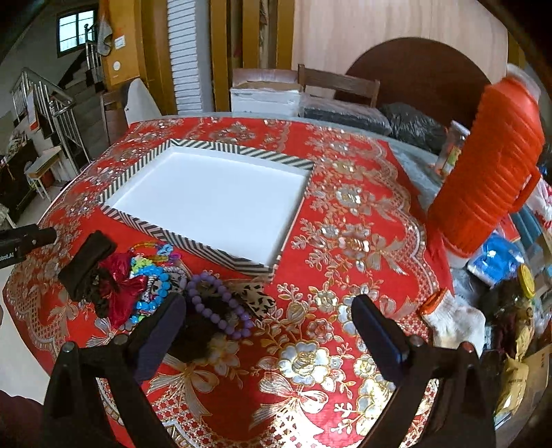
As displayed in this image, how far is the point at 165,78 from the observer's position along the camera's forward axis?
0.89 metres

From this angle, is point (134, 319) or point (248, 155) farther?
point (248, 155)

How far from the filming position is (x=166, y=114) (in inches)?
42.08

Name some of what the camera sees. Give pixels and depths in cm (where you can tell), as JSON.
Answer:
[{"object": "orange ribbed thermos", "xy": [483, 169]}, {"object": "pillow", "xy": [86, 265], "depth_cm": 21.1}, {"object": "white glove", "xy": [455, 321]}, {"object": "purple bead bracelet", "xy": [221, 310]}, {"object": "red bow", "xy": [121, 286], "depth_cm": 19.0}]

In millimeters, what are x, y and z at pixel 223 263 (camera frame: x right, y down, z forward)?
(-51, 32, 242)

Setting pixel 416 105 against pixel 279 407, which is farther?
pixel 416 105

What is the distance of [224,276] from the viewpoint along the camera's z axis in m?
0.24

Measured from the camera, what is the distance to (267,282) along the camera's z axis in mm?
229

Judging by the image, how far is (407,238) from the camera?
0.29 m

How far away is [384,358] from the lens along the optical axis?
6.7 centimetres

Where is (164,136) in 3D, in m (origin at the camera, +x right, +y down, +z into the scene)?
(-0.296, -0.290, 0.515)

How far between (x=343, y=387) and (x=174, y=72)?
1.47 m

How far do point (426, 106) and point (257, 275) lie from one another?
1215mm

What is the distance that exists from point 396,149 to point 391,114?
25.1 centimetres

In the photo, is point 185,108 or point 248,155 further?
point 185,108

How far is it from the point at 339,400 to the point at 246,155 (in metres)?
0.40

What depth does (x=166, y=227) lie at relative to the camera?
0.29 m

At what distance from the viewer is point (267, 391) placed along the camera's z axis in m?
0.16
